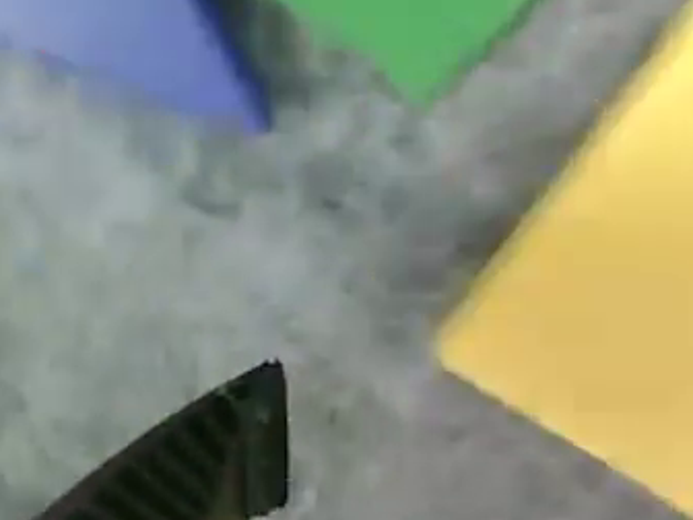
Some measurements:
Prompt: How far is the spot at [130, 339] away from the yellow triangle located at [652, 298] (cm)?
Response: roughly 7.9 cm

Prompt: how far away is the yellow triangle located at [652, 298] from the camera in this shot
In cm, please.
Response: roughly 13.4 cm

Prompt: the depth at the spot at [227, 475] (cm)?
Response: roughly 10.7 cm

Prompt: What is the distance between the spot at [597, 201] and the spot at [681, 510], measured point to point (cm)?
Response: roughly 6.6 cm

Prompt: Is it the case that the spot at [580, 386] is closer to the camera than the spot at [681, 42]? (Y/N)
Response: N

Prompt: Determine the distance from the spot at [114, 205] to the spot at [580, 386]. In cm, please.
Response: roughly 7.4 cm

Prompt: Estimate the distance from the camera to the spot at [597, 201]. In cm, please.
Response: roughly 12.7 cm

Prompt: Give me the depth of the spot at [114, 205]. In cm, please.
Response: roughly 13.8 cm

